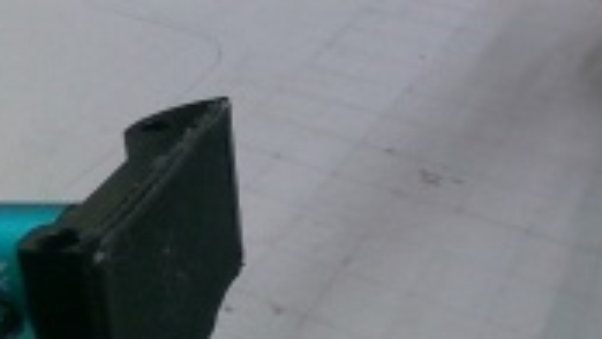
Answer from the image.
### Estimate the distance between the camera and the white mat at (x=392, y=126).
around 28.3 centimetres

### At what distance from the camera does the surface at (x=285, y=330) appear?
around 21.2 centimetres

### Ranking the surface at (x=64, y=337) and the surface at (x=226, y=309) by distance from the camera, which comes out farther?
the surface at (x=226, y=309)

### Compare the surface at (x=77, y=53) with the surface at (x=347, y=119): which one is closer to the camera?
the surface at (x=347, y=119)

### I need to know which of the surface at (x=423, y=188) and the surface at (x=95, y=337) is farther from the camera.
the surface at (x=423, y=188)

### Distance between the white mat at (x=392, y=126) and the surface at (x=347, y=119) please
around 1.8 centimetres

